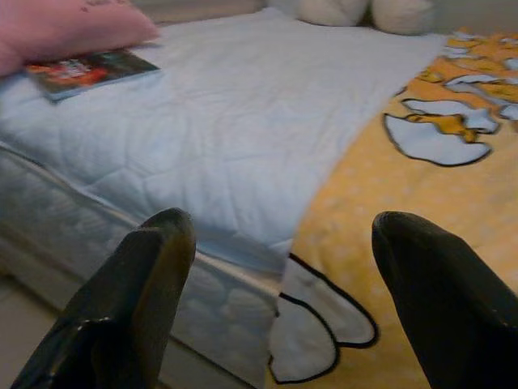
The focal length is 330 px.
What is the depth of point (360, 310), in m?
0.276
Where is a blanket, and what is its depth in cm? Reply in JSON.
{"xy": [435, 157], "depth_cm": 37.3}
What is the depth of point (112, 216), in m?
0.456
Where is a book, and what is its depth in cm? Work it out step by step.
Location: (63, 79)
Opposite edges: (37, 84), (150, 63)
Size in the image = √((150 - 37)² + (84 - 63)²) = 115 px
True size ≈ 20.0 cm
Distance = focal length · true size / size in the image = 330 · 20.0 / 115 = 57.4 cm
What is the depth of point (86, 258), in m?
0.532
